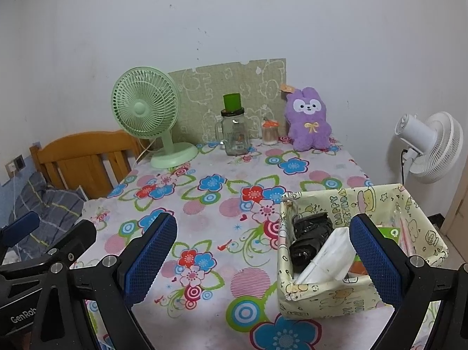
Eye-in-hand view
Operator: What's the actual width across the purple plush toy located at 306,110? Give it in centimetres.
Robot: roughly 12 cm
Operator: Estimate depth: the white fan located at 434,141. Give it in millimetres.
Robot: roughly 592 mm
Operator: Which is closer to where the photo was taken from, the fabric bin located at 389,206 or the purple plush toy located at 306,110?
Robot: the fabric bin
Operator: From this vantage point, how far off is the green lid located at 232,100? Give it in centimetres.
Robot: roughly 61 cm
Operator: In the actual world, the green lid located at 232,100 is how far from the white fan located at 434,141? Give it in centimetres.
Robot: roughly 71 cm
